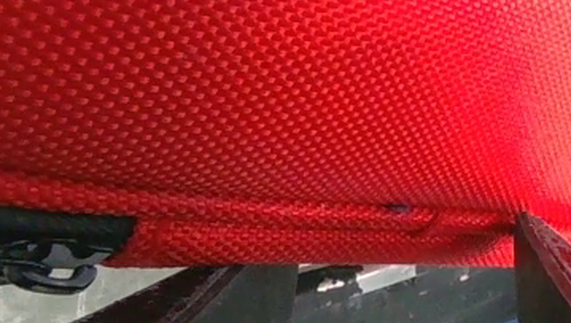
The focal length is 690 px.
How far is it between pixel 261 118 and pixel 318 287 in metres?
0.158

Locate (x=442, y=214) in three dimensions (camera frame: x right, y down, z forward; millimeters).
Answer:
(30, 10, 130)

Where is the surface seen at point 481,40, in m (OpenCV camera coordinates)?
(0.033, -0.021, 0.113)

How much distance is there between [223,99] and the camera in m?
0.102

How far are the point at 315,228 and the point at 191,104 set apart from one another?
3.2 cm

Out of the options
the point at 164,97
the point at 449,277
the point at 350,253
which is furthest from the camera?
the point at 449,277

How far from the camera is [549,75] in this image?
0.406 ft

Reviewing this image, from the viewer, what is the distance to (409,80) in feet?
0.366

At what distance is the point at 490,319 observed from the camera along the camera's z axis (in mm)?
324

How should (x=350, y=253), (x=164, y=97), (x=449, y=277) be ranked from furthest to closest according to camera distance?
(x=449, y=277) → (x=350, y=253) → (x=164, y=97)

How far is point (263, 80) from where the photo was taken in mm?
103

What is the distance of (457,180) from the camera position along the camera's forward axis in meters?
0.126

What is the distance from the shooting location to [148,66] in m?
0.097

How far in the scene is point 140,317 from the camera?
0.303 ft

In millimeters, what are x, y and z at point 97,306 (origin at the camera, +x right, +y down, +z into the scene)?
(-52, 41, 212)

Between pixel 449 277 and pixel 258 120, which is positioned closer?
pixel 258 120

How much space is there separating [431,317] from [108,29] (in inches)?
9.39

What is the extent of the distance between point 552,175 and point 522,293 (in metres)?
0.028

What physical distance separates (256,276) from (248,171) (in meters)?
0.019

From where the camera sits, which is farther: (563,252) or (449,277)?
(449,277)

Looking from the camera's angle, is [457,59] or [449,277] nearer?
[457,59]

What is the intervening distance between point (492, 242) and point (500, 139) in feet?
0.080

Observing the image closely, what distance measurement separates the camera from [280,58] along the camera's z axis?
0.102m
